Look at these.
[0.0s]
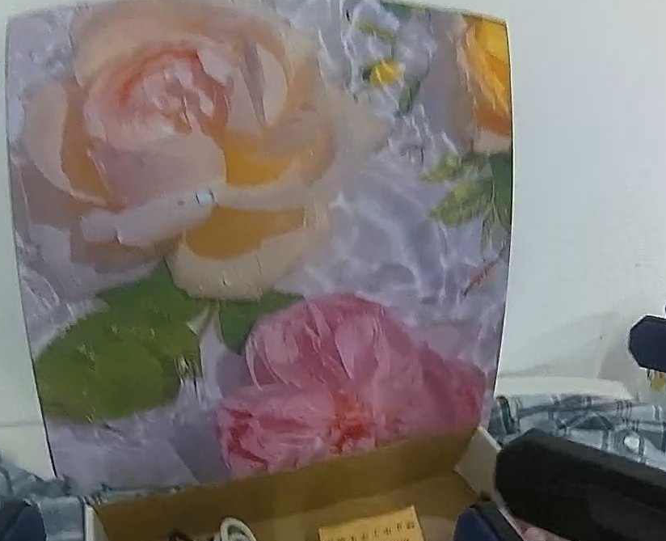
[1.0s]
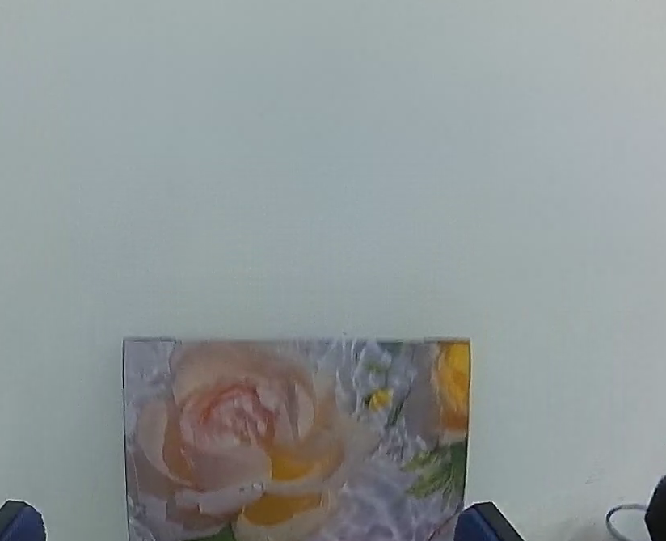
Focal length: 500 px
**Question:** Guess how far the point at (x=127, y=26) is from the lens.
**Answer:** 37.6 centimetres.

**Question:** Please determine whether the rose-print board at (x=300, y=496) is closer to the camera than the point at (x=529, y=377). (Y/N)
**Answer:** Y.

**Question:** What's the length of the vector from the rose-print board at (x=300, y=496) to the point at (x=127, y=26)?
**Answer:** 43.4 centimetres.

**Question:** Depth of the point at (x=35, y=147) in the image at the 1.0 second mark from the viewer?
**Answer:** 36.0 centimetres.

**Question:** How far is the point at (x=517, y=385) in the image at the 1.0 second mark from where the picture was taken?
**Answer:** 48.3 centimetres.

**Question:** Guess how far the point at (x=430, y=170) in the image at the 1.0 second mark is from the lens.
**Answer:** 44.8 centimetres.

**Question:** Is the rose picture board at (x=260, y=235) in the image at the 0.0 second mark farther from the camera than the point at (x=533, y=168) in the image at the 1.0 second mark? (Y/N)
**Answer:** N.

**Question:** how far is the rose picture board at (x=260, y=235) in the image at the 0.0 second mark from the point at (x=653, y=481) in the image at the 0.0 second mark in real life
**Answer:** 23.1 centimetres.

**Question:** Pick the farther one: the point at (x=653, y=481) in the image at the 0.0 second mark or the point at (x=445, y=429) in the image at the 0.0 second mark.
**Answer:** The point at (x=445, y=429) in the image at the 0.0 second mark.

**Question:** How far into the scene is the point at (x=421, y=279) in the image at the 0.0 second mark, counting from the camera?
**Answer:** 29.8 centimetres.

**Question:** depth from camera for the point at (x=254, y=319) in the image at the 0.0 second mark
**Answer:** 27.7 centimetres.

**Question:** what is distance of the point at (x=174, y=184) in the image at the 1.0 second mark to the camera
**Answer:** 39.2 centimetres.

